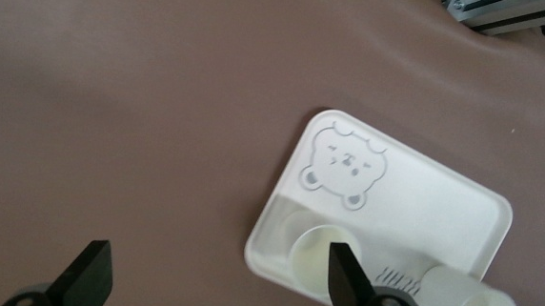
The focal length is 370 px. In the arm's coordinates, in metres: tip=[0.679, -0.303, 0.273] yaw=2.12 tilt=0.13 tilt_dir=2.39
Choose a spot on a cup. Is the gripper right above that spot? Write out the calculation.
Cup: at (448, 290)
Where the gripper would land: (205, 162)
Gap right in the image ≈ 0.297 m
Gap up in the image ≈ -0.169 m
Image right, in the arm's axes = (cos(yaw), sin(yaw)) = (cos(2.12), sin(2.12)) = (-0.522, 0.853)
Image up, in the arm's axes = (-sin(yaw), cos(yaw)) = (-0.853, -0.522)
Move = gap right * image right + gap up * image up = 0.297 * (-0.522, 0.853) + (-0.169) * (-0.853, -0.522) = (-0.011, 0.342) m
Goal = tip + move = (0.679, -0.303) + (-0.011, 0.342) = (0.668, 0.039) m
Length of the move = sqrt((-0.011)^2 + 0.342^2) = 0.342 m
Lined up (within 0.02 m)? 0.342 >= 0.02, so no
